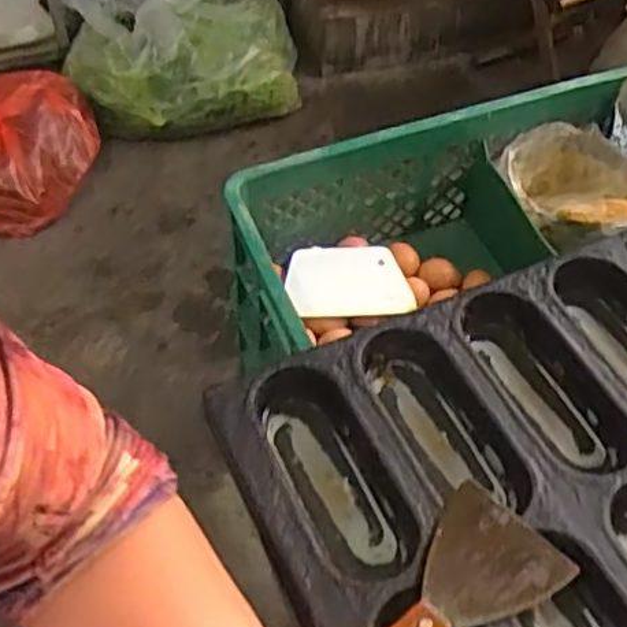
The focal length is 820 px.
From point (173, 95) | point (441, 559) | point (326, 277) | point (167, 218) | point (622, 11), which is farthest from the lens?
point (622, 11)

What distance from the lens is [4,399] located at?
31.4cm

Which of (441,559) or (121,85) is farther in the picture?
(121,85)

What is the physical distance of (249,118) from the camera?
1872 millimetres

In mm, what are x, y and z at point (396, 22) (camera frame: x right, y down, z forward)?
(208, -732, 2064)

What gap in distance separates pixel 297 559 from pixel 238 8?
1529 mm

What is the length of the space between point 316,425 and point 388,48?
5.313 ft

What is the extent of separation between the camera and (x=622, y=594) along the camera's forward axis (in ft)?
1.86

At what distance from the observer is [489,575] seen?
564 millimetres

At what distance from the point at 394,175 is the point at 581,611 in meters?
0.54

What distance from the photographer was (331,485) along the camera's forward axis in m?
0.65

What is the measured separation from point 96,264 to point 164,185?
0.28m

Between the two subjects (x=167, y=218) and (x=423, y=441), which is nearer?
(x=423, y=441)

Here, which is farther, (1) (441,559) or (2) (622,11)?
(2) (622,11)

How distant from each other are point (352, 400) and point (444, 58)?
1644 mm

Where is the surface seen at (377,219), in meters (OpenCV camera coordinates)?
(0.077, -0.115, 1.006)

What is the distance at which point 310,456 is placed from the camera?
2.159 feet

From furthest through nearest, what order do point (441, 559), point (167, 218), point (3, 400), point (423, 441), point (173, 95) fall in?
point (167, 218)
point (173, 95)
point (423, 441)
point (441, 559)
point (3, 400)

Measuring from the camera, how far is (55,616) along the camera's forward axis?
0.38 m

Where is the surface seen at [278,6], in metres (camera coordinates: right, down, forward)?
(-0.087, -0.764, 2.028)

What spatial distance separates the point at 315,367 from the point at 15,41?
149.7cm

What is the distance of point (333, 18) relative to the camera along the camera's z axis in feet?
6.70

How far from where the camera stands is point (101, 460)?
1.229 ft
